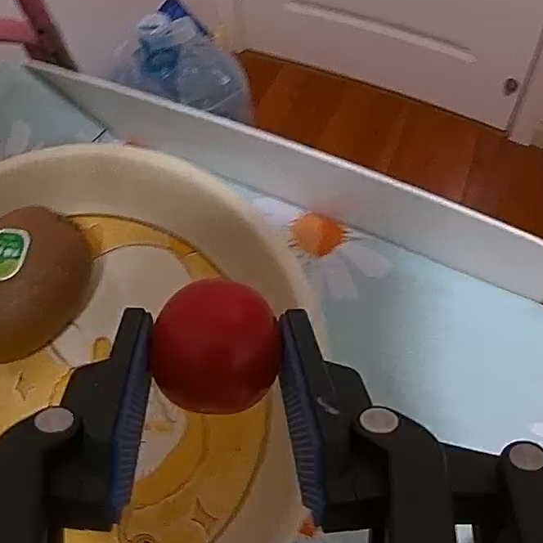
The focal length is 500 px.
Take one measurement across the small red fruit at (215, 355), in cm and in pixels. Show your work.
Physical size ≈ 3.1 cm
Edges: (215, 279), (215, 413)
Size in pixels = 413 - 279 = 134 px
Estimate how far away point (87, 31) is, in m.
0.910
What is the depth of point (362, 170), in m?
0.175
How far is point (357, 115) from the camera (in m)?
1.213
